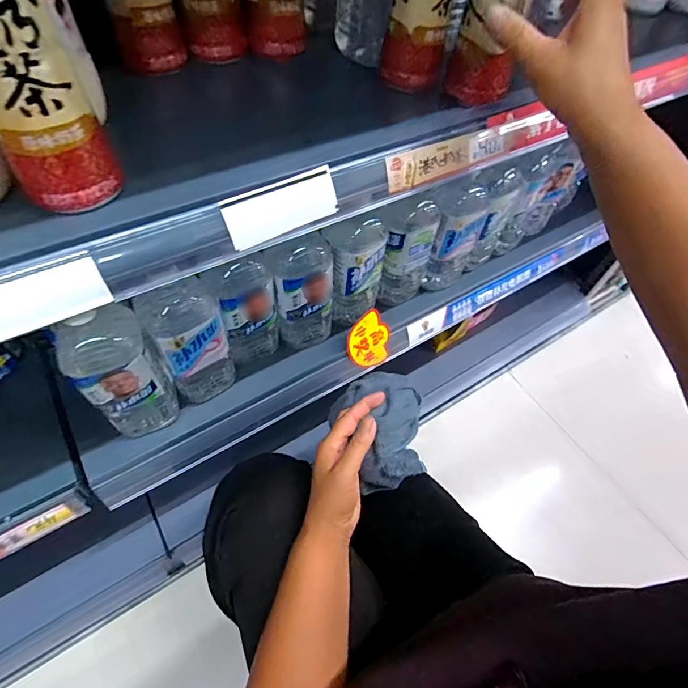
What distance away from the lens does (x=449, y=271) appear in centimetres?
71.7

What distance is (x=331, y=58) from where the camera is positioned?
1.565 ft

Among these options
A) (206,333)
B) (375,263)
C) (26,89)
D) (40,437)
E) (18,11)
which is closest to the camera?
(18,11)

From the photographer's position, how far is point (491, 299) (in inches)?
29.66

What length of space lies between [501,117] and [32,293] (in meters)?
0.44

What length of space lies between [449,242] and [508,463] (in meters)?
0.77

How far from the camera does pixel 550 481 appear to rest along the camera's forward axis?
1.07 m

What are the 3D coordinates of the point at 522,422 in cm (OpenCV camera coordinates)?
(50.3, 22.1, 113.3)

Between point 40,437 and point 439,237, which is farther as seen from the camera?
point 40,437

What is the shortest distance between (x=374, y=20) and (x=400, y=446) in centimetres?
45.8

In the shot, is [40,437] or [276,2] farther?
[40,437]

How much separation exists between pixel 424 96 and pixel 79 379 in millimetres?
467

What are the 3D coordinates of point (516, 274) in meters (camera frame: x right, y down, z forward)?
(0.339, -0.138, 0.792)

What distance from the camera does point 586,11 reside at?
0.30 metres

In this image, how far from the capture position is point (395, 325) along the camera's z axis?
65.8cm

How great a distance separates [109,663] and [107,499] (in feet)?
2.29

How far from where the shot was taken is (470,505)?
115.7 centimetres

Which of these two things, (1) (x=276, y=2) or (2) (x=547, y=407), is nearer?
(1) (x=276, y=2)

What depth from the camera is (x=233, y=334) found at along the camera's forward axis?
52.6cm

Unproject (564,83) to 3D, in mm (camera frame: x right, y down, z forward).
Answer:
(169, -200, 309)

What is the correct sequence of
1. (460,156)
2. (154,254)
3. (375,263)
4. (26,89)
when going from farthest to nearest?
(375,263) → (460,156) → (154,254) → (26,89)

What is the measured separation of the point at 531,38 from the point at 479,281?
1.605 feet

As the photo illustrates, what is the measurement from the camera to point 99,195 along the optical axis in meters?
0.28
